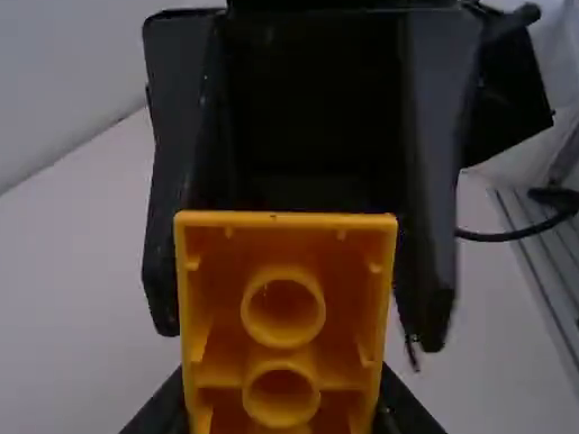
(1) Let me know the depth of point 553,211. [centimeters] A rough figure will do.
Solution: 79 cm
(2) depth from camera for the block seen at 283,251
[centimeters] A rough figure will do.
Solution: 7 cm
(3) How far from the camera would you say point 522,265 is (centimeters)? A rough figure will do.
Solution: 66 cm
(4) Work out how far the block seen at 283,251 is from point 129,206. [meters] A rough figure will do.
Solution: 0.51 m
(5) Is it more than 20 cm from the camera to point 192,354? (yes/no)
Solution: no
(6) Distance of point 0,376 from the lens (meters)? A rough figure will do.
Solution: 0.32 m
